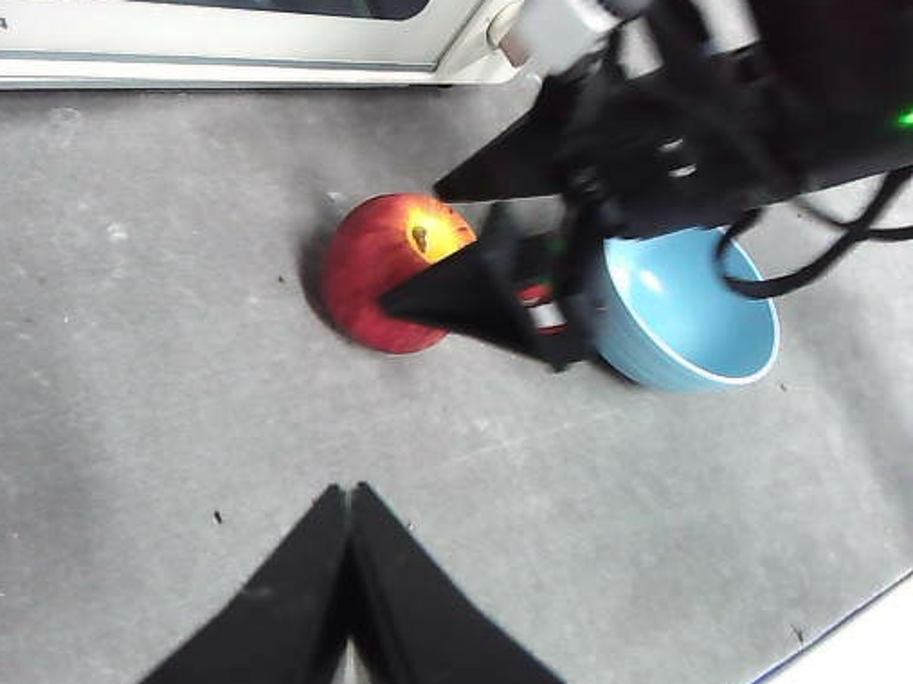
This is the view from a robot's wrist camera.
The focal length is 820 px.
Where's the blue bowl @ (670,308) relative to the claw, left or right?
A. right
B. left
A.

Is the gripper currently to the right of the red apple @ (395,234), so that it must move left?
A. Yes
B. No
B.

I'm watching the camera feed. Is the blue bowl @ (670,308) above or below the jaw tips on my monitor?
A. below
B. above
B.

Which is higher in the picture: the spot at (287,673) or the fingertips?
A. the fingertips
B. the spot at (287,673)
A.

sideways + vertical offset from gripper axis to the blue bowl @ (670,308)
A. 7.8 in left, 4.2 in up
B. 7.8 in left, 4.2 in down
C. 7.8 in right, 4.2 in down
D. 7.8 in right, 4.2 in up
C.

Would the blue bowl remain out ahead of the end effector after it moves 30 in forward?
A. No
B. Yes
A.

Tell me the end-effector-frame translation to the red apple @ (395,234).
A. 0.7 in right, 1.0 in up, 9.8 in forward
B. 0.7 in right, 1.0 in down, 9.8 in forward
B.

